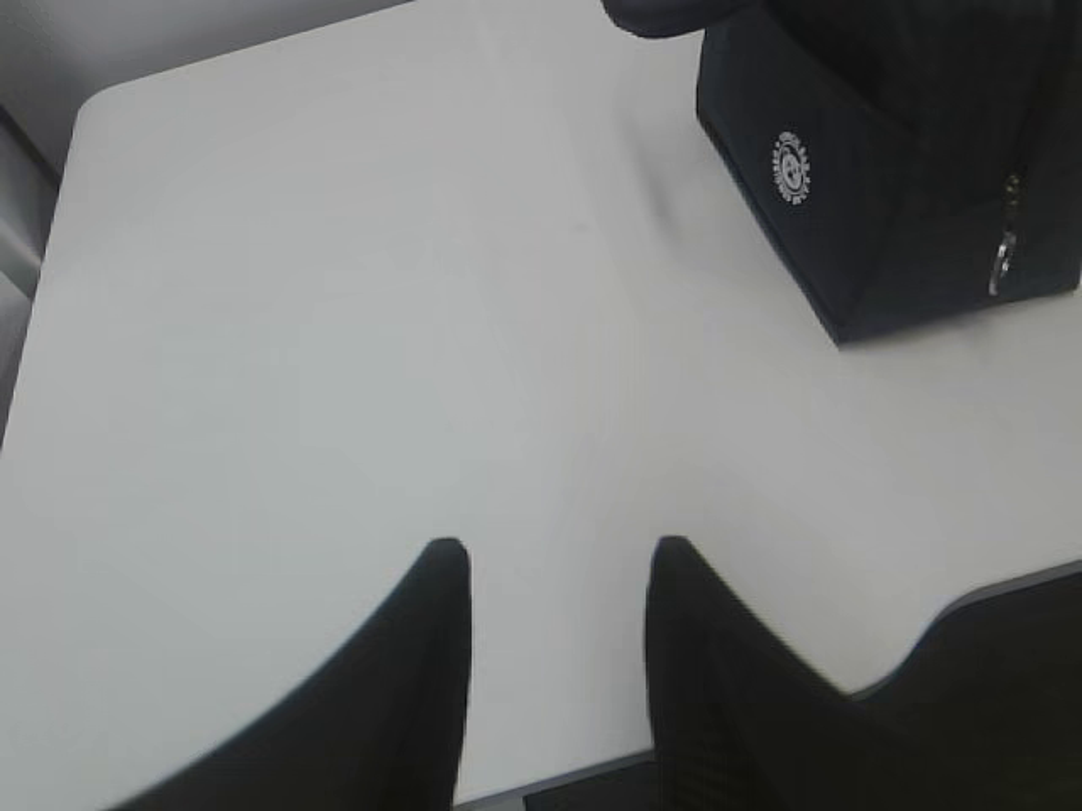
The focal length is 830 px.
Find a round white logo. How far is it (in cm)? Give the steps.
Location: (790, 164)
Opposite edges: (788, 132), (793, 204)
Size in pixels = √((793 − 788)² + (204 − 132)²) = 72 px
True size ≈ 3.6 cm
Distance from the camera = focal length × true size / size in pixels = 830 × 3.6 / 72 = 41.5 cm
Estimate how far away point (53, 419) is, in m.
0.491
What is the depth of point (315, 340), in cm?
48.7
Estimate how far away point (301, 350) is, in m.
0.485
